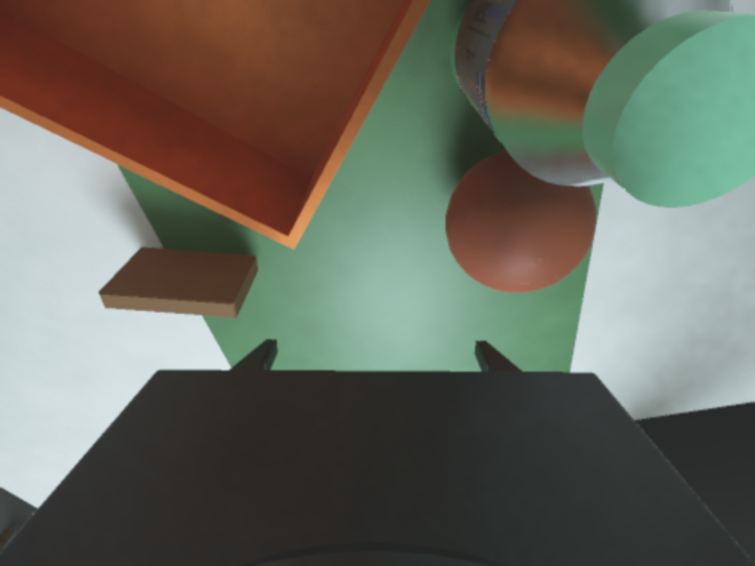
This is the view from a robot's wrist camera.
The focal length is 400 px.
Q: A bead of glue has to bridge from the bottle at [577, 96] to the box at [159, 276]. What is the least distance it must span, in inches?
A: 5.4
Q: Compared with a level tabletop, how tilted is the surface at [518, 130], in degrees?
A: 61
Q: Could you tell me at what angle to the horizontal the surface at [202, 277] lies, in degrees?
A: 90
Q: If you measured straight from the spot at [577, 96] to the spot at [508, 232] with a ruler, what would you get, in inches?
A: 2.9
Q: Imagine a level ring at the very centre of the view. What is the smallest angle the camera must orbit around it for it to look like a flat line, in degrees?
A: 54
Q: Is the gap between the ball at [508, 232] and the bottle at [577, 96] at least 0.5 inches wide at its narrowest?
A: no
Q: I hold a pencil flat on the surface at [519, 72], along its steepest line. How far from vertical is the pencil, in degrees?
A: 29
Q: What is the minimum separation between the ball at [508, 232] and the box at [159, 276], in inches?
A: 4.2
